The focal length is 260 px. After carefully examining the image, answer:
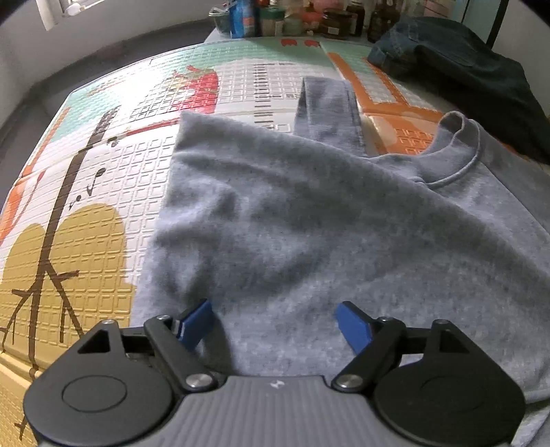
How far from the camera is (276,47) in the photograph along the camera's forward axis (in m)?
0.376

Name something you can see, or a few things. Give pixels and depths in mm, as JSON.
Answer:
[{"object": "grey sweatshirt", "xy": [343, 220], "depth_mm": 174}, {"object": "collar", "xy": [457, 151], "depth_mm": 224}, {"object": "patterned foam play mat", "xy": [85, 240], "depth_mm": 192}]

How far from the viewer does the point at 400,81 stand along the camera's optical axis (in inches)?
13.14

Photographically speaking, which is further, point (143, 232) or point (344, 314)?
point (143, 232)

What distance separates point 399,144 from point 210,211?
0.673 feet

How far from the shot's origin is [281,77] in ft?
1.035

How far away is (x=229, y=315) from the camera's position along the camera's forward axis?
5.95 inches

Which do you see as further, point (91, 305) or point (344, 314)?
point (91, 305)

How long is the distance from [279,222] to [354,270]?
0.061 metres

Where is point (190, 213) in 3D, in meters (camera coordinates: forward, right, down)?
(0.171, -0.059, -0.019)

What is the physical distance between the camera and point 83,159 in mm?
247

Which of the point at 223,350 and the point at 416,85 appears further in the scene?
the point at 416,85

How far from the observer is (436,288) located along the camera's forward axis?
0.160 metres

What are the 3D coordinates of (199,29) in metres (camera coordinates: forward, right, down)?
(0.840, -0.346, -0.967)

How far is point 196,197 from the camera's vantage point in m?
0.177

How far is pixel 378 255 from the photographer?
169mm

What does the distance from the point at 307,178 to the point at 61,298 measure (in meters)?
0.236

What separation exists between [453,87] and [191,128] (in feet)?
1.316
